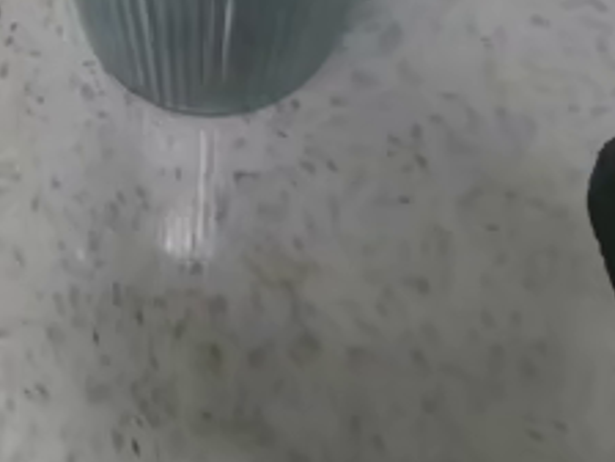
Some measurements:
In camera coordinates, the spot at pixel (39, 158) has a depth of 8.9 in.
The photo places the spot at pixel (157, 9) at a depth of 7.1 in.
A straight line from the spot at pixel (39, 158) to the spot at pixel (108, 309) would be 1.8 in long.
The distance of the spot at pixel (465, 328) from the spot at pixel (385, 298) is about 0.8 in.
The range from the camera to the spot at pixel (108, 309) is 8.5 in.
Looking through the camera, the spot at pixel (514, 48) is about 10.0 in away.
The spot at pixel (157, 9) lies at a distance from the spot at pixel (26, 284) of about 3.1 in.
